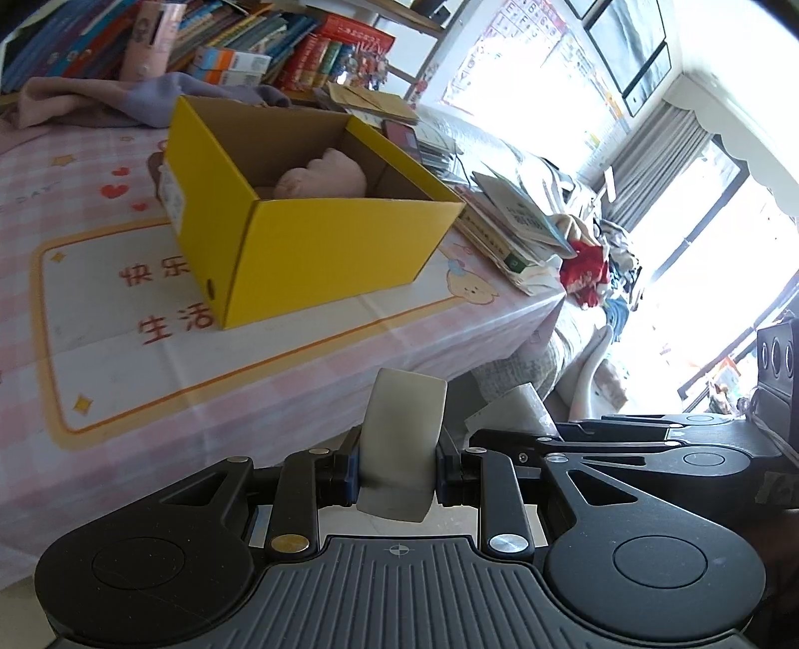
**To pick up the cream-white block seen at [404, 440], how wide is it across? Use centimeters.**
about 2.6 cm

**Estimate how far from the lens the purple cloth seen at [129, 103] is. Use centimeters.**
about 33.7 cm

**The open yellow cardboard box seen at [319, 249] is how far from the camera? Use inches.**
about 10.6 in

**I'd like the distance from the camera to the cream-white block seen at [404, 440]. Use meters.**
about 0.122 m

